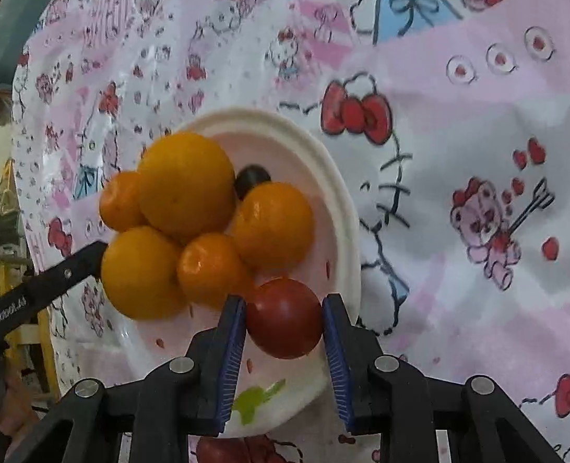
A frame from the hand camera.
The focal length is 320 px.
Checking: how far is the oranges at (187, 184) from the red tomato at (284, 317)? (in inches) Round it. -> Around 4 inches.
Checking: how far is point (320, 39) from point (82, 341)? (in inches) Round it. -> Around 13 inches.
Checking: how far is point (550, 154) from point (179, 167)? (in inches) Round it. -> Around 7 inches.
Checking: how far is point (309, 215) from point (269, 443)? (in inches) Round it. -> Around 5 inches.
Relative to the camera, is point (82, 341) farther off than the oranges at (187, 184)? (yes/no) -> Yes.
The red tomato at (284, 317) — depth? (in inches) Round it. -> Around 4 inches.
